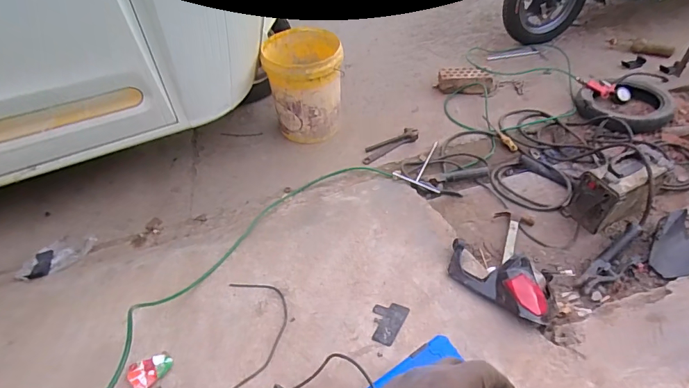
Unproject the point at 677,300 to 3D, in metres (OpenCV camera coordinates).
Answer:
(0.807, 0.258, 1.019)

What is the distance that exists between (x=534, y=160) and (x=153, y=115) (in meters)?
1.311

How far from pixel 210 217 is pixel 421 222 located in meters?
0.713

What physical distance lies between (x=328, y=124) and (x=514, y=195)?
28.82 inches

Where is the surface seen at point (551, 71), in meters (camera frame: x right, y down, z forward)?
(0.946, -0.561, 1.926)

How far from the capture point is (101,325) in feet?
3.488

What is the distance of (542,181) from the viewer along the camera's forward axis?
1.480 meters

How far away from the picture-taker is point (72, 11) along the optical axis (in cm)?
103.8

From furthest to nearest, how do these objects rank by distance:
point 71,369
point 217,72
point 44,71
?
1. point 217,72
2. point 44,71
3. point 71,369

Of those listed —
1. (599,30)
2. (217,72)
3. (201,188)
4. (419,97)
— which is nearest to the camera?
(217,72)

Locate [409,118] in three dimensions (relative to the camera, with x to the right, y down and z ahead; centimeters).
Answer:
(27.1, -31.4, 175.3)

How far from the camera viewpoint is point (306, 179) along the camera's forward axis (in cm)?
158.2

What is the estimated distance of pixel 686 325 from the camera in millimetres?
935

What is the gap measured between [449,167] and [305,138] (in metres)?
0.563

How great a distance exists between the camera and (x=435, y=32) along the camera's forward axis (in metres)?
2.228

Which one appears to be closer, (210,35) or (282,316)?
(282,316)

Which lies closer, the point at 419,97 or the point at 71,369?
the point at 71,369

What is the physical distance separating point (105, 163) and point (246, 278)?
0.779 metres

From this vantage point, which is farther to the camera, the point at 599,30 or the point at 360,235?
the point at 599,30

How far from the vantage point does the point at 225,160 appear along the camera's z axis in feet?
5.405

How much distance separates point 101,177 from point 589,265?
5.433 feet

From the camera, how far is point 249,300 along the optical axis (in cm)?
109.7

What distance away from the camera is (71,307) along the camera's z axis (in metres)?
1.113
